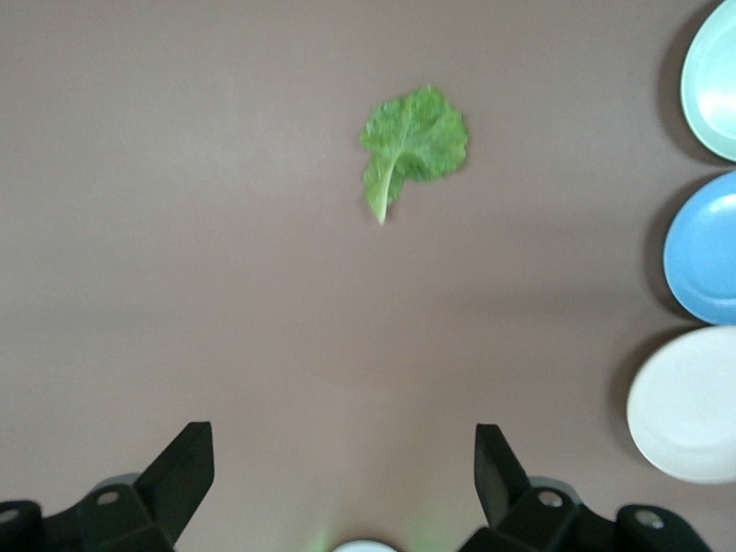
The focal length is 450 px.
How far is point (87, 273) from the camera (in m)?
0.634
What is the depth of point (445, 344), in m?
0.623
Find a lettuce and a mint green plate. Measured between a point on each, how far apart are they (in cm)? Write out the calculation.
Lettuce: pixel (415, 135), depth ≈ 55.1 cm
Mint green plate: pixel (708, 69), depth ≈ 51.3 cm
Offset in the image plane ≈ 34.3 cm
Depth offset = 55.1 − 51.3 = 3.8 cm
Total distance = √(offset in the image plane² + depth offset²) = √(34.3² + 3.8²) = 34.5 cm
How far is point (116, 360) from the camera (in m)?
0.663
